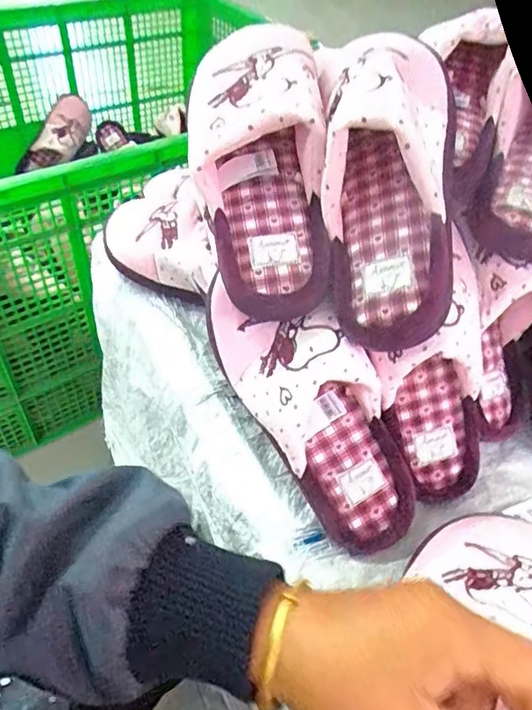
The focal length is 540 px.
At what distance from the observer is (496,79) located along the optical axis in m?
0.424

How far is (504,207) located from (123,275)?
1.219ft

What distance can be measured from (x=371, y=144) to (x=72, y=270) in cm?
58.1

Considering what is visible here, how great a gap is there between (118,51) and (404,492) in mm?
1335

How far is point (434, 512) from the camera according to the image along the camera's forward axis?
1.393ft

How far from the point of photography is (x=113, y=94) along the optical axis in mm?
1551

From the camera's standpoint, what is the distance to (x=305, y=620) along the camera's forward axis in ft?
0.810

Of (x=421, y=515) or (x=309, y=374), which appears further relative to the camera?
(x=421, y=515)

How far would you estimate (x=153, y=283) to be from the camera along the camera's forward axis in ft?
1.821

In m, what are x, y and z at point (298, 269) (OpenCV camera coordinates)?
(0.023, -0.059, 0.369)

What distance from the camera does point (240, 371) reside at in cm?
38.6

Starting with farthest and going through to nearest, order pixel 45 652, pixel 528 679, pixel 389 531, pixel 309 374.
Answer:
pixel 389 531 → pixel 309 374 → pixel 45 652 → pixel 528 679

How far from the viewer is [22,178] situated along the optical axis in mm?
685

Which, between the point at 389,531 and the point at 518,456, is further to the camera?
the point at 518,456

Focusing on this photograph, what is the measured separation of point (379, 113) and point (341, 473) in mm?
245

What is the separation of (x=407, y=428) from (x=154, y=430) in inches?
10.53

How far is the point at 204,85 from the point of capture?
15.87 inches

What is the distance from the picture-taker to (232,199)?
388 mm

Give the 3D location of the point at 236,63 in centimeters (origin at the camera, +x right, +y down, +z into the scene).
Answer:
(-2.2, -21.9, 40.2)

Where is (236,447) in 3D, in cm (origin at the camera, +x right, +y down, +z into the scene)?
(-2.4, 7.7, 44.2)

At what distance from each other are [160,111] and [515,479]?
1359 mm

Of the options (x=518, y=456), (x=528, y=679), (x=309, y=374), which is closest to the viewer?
(x=528, y=679)

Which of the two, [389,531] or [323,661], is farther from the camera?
[389,531]
